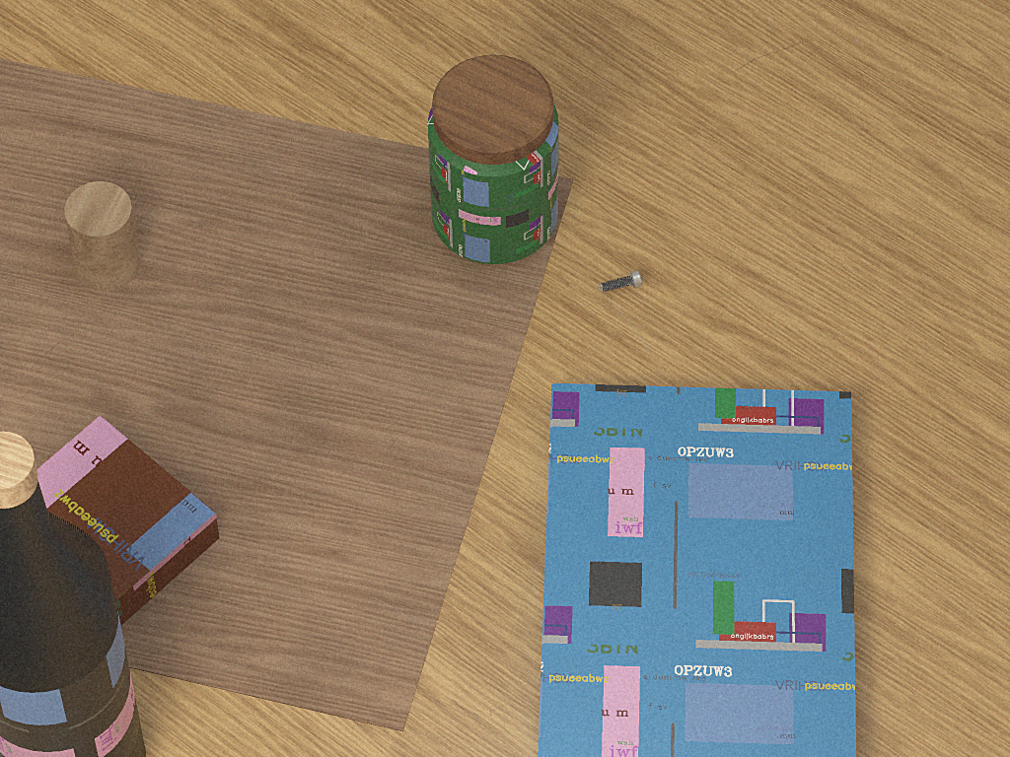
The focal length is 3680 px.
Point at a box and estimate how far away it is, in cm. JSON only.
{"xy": [127, 512], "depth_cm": 193.6}
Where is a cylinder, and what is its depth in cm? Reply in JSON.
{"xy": [103, 236], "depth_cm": 200.0}
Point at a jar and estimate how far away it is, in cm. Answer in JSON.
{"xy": [493, 160], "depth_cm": 196.6}
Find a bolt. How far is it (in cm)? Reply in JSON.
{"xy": [622, 282], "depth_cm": 203.9}
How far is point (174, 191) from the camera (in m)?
2.080
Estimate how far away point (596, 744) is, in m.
1.877
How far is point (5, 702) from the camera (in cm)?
176.0
